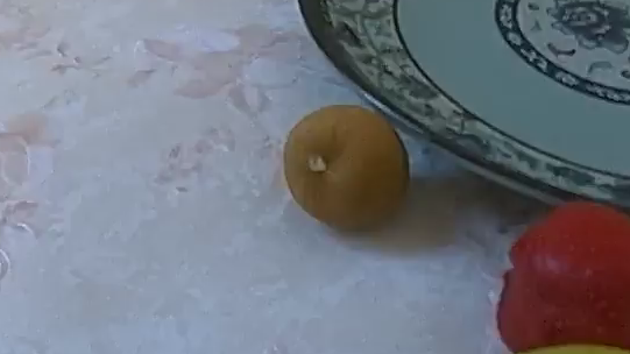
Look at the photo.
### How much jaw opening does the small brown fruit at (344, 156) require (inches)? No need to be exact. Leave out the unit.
1

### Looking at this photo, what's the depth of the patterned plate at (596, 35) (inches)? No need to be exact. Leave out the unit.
7

